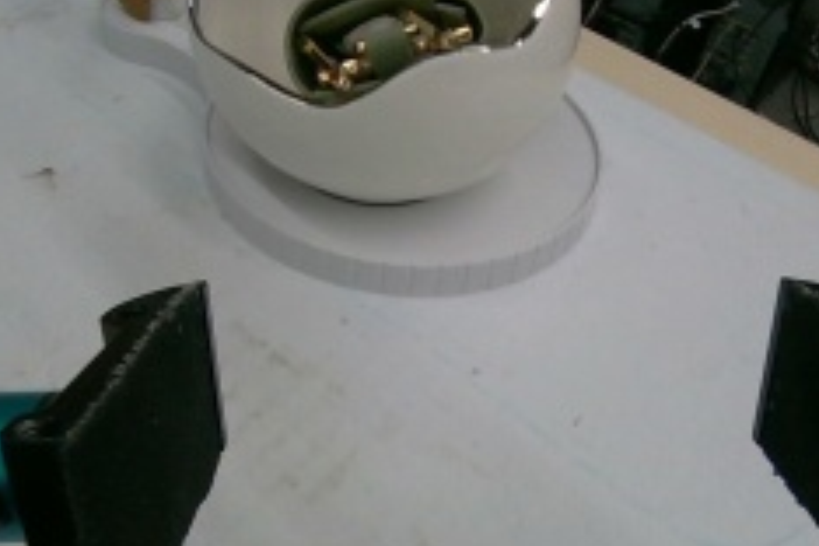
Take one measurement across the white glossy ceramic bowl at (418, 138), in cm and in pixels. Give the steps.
Real size ≈ 11.9 cm
Edges: (201, 77), (565, 77)
Size in pixels = 565 − 201 = 364 px
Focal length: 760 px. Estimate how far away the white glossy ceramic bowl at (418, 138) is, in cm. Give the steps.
Depth = focal length × real size / size in pixels = 760 × 11.9 / 364 = 24.8 cm
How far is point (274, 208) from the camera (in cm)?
27.9
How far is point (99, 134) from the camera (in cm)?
31.6
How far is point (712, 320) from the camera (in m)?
0.290
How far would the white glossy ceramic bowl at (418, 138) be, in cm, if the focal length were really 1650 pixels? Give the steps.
Depth = focal length × real size / size in pixels = 1650 × 11.9 / 364 = 53.9 cm
